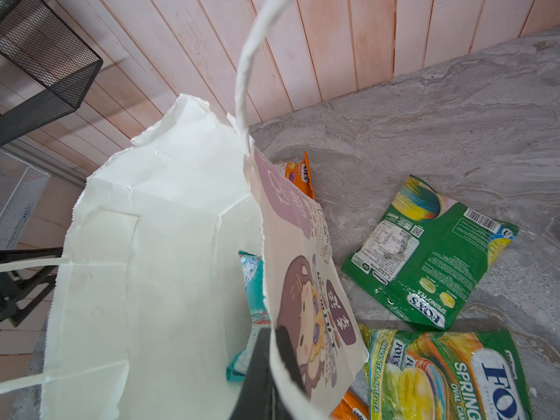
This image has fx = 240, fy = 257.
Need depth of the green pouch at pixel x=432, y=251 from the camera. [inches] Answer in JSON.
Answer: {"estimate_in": 12.0}
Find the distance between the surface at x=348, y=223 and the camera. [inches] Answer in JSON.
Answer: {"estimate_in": 15.2}
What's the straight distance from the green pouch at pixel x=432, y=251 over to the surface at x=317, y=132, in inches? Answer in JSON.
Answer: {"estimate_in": 11.4}
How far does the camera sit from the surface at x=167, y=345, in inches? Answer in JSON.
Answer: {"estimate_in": 9.4}
